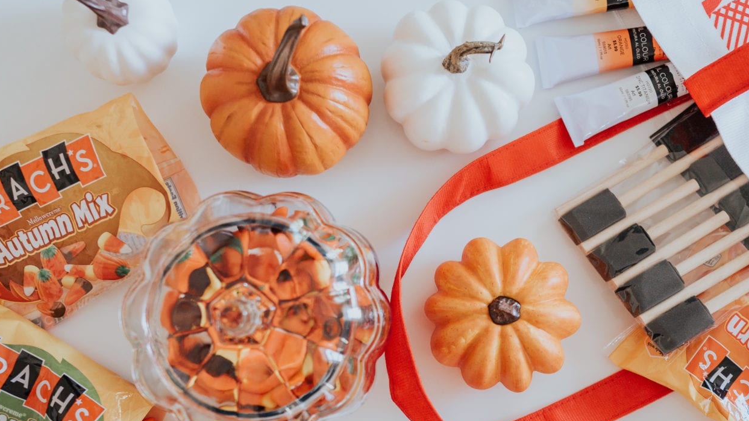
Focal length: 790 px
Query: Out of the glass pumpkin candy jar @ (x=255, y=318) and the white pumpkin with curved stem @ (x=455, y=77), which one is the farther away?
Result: the white pumpkin with curved stem
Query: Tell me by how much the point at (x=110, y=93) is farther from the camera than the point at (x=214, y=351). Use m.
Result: 0.133 metres
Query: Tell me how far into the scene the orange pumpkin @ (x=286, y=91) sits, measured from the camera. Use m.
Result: 0.490 metres
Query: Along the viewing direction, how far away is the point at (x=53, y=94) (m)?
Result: 0.571 metres
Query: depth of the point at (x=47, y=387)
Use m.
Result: 0.534 metres
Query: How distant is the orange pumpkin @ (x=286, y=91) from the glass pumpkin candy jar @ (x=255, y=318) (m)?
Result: 0.147 metres
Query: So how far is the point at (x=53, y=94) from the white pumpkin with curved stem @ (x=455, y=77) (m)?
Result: 0.290 metres
